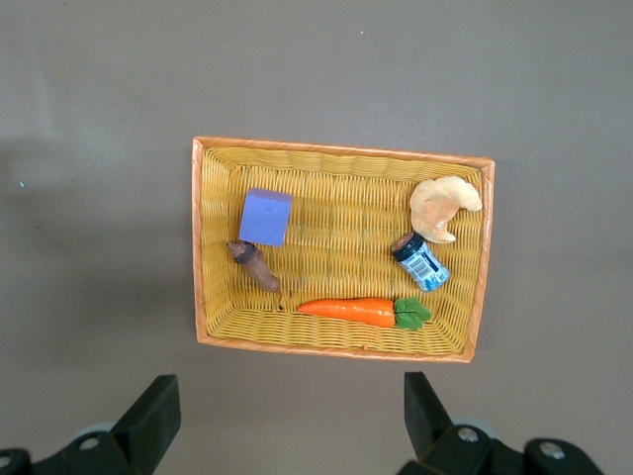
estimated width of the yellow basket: 39.7 cm
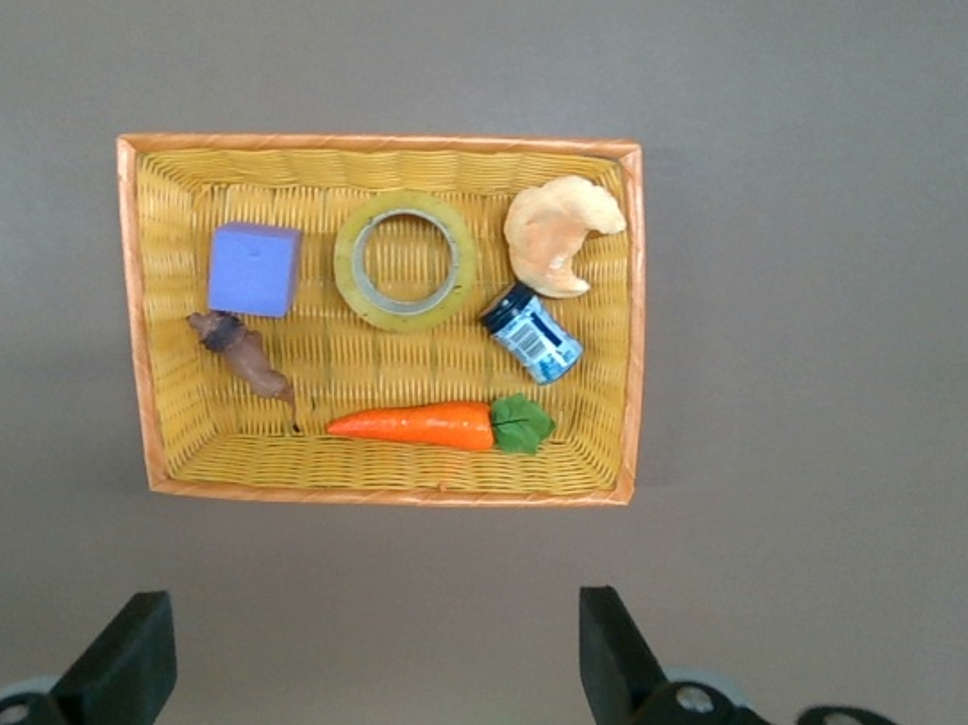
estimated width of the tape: 11.0 cm
